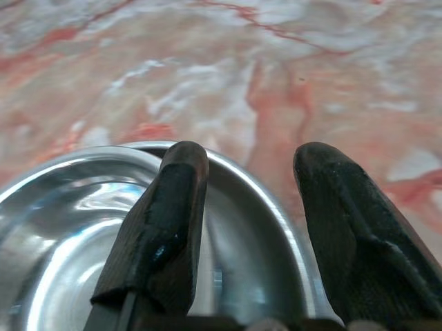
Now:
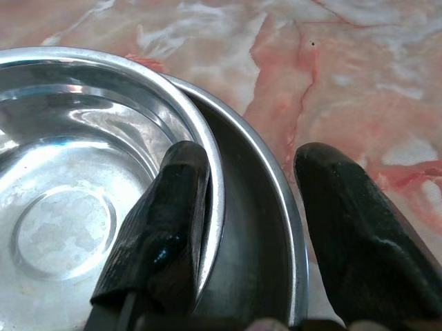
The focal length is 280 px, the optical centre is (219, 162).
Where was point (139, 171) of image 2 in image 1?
hidden
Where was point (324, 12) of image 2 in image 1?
[307, 48]
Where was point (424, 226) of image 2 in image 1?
[440, 238]
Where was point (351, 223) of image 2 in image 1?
on the gripper
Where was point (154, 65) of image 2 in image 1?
[164, 128]
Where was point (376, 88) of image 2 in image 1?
[369, 109]
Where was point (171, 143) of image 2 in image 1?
hidden
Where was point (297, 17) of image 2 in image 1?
[283, 58]
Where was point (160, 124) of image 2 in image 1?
hidden
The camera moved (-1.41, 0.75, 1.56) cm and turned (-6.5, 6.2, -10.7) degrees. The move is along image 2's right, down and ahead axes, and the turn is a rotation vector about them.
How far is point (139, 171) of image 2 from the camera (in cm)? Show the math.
In image 1: hidden, so can't triangulate
Depth ≈ 13.6 cm
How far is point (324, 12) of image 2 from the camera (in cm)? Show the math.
In image 1: (307, 48)
Lens distortion: small
Corrected for the turn = (307, 48) rotated by (6.5, -6.2, 10.7) degrees = (301, 30)
Parallax in x = 301 - 324 = -23 px
Pixels from centre = 301 - 219 = 82 px
Depth = (focal length * move right - pixels from centre * move ahead) / parallax = (280 * (-1.41) - 82 * 1.56) / (-23) = (-394.8 - 127.92) / (-23) = -522.72 / (-23) = 22.7 cm
